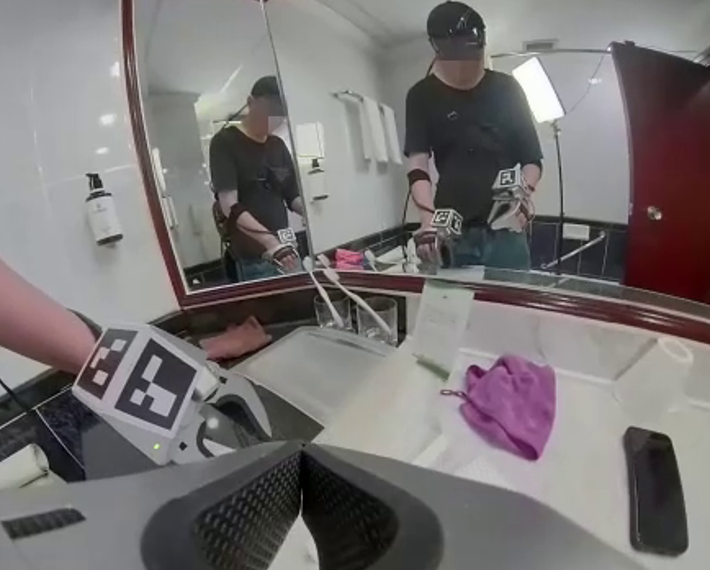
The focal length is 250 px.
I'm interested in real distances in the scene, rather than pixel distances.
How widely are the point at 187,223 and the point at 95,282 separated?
27.6 centimetres

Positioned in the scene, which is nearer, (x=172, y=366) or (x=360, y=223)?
(x=172, y=366)

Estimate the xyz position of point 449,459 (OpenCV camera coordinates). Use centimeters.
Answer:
(12.0, 19.8, 24.9)

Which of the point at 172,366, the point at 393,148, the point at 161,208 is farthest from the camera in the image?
the point at 393,148

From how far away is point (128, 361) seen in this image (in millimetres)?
107

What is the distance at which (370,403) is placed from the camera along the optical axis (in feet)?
1.001

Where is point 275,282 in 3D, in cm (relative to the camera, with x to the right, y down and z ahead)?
(-19.8, -0.9, 60.0)

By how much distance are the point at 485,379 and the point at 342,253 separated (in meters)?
0.895

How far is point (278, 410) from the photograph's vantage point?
33.9cm

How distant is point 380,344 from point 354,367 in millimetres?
72

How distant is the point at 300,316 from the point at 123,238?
49.8 centimetres

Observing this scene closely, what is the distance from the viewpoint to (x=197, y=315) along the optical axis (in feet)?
1.934

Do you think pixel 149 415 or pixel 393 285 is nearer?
pixel 149 415

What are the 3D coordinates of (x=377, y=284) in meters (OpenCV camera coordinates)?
(0.046, -0.002, 0.520)

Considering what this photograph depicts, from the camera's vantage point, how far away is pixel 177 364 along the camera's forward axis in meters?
0.142

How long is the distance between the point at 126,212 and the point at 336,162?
918mm

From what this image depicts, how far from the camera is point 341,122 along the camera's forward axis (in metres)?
1.143

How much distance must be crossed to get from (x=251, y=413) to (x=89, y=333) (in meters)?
0.184

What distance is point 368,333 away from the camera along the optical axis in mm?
493

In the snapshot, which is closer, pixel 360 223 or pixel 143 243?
pixel 143 243

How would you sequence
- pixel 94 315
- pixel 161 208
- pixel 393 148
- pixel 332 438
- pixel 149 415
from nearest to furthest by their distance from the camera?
pixel 149 415
pixel 332 438
pixel 94 315
pixel 161 208
pixel 393 148

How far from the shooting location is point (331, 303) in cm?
55.2

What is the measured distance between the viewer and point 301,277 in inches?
23.86
